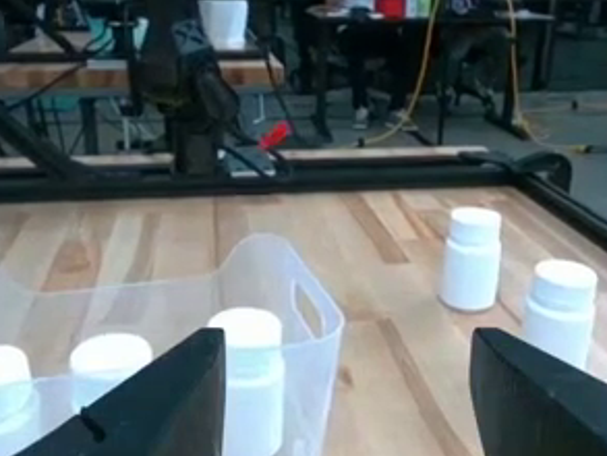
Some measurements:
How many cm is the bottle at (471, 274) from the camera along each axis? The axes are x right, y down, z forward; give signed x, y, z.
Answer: 12.9, 1.6, 49.8
